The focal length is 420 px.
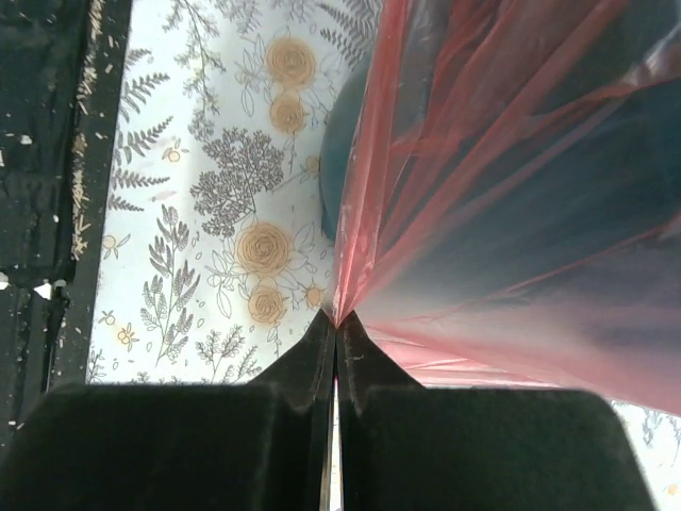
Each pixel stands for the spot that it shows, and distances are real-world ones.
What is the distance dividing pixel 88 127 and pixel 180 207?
7.9cm

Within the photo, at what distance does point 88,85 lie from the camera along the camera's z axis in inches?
11.05

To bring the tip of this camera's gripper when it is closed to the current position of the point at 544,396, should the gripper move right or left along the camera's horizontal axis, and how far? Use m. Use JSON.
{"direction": "right", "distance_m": 0.018}

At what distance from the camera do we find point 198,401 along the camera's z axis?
33mm

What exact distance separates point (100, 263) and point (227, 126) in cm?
13.0

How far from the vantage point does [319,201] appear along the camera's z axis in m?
0.330

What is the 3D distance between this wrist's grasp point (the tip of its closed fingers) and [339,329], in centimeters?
3.1

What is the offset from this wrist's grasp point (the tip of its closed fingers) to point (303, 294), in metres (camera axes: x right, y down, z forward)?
(-0.027, 0.007, 0.175)

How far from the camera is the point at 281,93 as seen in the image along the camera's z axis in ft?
1.052

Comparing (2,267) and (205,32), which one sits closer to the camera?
(2,267)

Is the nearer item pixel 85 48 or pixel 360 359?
pixel 360 359

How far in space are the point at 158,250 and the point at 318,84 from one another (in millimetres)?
177

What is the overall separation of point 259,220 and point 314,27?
0.532 ft

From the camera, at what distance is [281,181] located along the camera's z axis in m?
0.320

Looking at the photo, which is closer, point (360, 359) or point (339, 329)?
point (360, 359)

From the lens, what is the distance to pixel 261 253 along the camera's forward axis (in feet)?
1.029

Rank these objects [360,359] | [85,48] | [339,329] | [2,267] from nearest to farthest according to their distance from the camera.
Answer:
[360,359] < [339,329] < [2,267] < [85,48]

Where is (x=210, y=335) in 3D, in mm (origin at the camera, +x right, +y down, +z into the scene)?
(-94, 54, 300)

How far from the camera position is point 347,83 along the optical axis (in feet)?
1.061

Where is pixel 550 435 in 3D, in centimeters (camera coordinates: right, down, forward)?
(1.6, 1.3, 3.2)

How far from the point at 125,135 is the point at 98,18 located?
8.4cm

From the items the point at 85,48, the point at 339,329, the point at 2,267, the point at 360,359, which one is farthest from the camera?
the point at 85,48

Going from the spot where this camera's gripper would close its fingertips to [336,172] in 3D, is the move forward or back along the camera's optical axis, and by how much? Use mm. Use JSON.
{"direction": "forward", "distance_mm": 151}

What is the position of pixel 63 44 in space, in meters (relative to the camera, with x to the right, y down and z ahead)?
(-0.184, -0.143, 0.274)

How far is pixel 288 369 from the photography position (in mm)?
88

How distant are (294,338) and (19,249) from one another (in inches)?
7.49

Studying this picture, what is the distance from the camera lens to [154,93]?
0.289 metres
